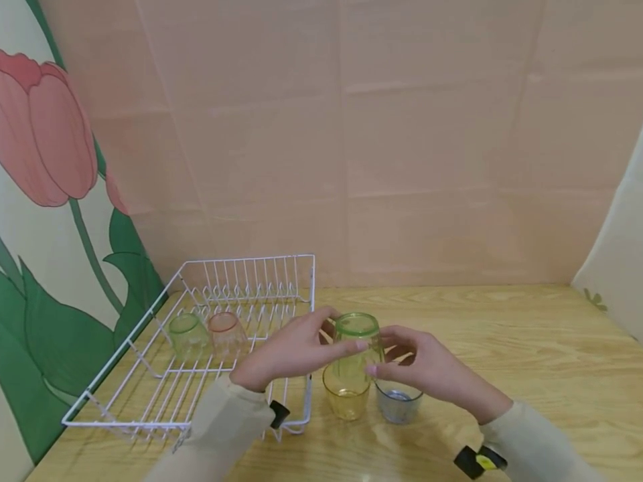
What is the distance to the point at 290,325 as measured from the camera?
0.376 metres

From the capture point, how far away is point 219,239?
0.755 meters

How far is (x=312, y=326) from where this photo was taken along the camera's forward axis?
1.247 ft

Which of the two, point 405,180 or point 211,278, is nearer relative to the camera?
point 405,180

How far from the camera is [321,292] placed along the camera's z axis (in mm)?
818

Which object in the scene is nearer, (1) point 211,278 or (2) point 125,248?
(2) point 125,248

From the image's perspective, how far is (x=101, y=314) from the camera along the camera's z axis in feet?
1.984

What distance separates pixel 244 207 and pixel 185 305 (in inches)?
13.39

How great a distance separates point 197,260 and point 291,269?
0.783 ft

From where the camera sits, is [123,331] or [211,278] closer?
[123,331]

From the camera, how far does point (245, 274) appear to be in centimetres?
79.1

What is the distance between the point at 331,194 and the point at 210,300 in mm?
415

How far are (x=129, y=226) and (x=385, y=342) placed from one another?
2.070 ft

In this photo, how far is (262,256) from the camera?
0.783 metres

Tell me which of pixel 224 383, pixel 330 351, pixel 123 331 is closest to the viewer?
pixel 224 383

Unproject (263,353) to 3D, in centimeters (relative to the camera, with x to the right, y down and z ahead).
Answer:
(-6.3, 13.5, 34.2)

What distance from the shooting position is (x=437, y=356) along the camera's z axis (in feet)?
1.240

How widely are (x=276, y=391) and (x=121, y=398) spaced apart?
286 millimetres

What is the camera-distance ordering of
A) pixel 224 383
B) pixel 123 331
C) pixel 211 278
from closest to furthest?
1. pixel 224 383
2. pixel 123 331
3. pixel 211 278

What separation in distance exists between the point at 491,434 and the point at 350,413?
218 mm

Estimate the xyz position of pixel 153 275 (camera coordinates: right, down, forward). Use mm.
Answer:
(-433, 97, 799)

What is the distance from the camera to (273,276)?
79.1cm

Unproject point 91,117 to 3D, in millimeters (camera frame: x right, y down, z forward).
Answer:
(-454, -269, 605)
